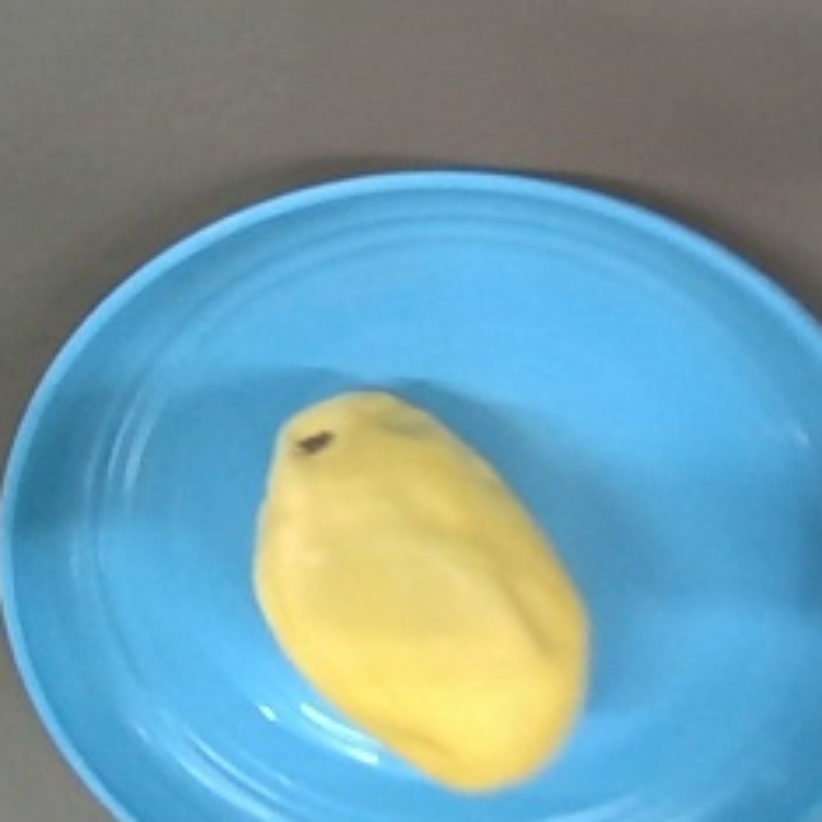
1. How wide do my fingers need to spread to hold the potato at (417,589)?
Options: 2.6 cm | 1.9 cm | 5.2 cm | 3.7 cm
5.2 cm
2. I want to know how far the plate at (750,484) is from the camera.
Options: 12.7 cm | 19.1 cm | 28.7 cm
28.7 cm
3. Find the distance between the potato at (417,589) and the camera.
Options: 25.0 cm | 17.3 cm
25.0 cm
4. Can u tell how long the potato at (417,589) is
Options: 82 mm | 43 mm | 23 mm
82 mm
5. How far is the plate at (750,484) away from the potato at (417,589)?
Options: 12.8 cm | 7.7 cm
7.7 cm
